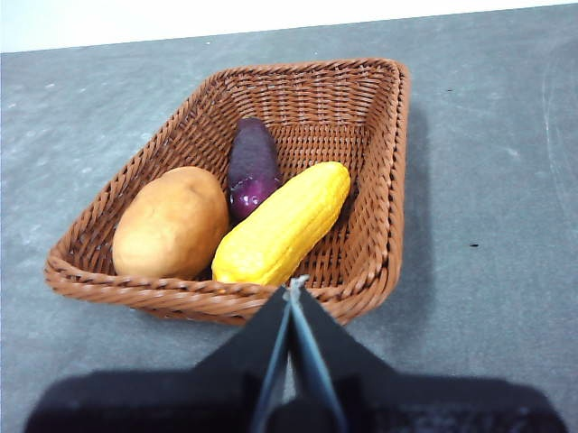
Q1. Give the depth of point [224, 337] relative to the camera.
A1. 24.6 cm

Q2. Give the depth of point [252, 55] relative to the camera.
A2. 62.6 cm

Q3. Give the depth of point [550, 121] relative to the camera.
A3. 37.6 cm

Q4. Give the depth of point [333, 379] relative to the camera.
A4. 7.4 cm

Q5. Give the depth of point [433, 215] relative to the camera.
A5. 30.5 cm

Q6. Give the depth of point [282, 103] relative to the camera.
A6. 40.7 cm

